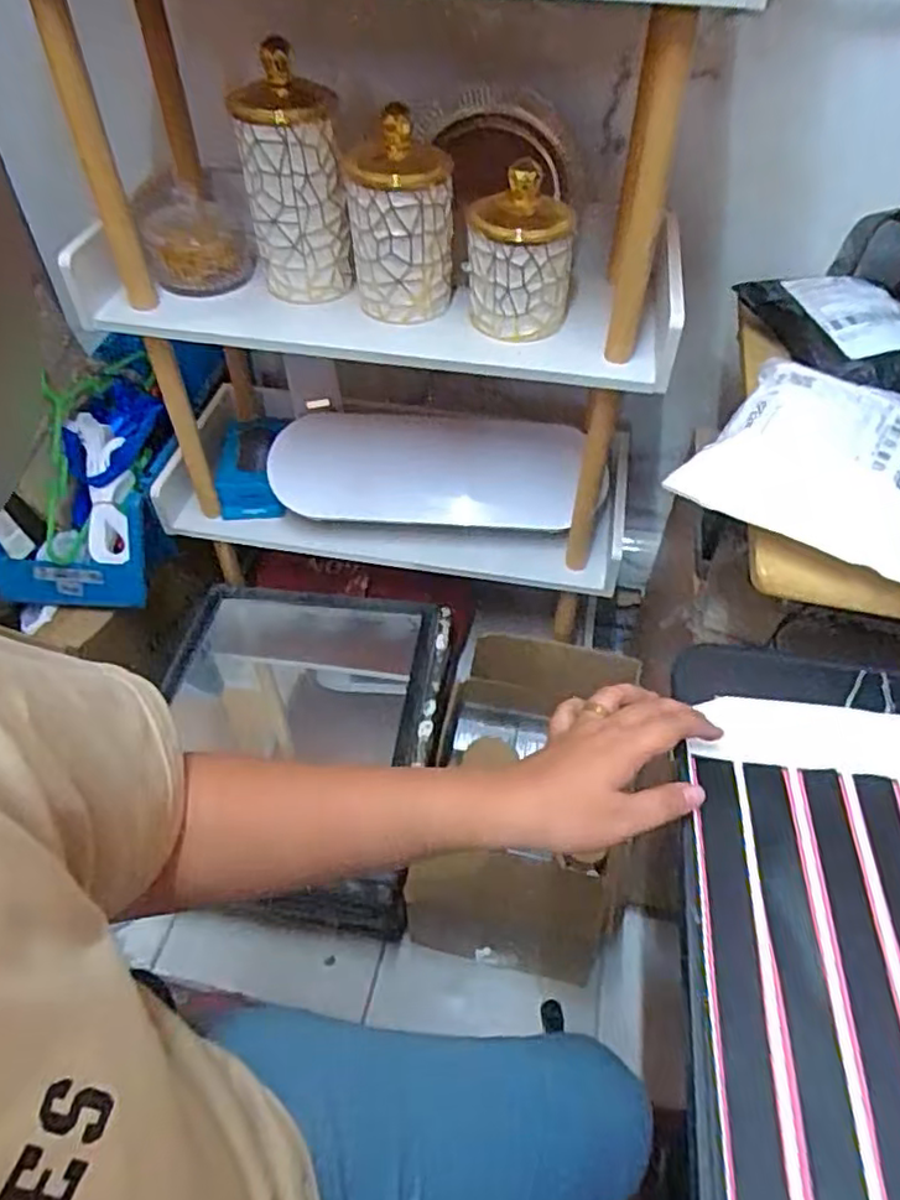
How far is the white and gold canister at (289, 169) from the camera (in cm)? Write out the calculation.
Endpoints: (270, 34), (324, 303)
Actual size ~ 26.9 cm
Size in pixels = sqrt((324 - 270)**2 + (303 - 34)**2) = 274 px
Focal length ~ 750 px
Depth = focal length * actual size / size in pixels = 750 * 26.9 / 274 = 73.6 cm
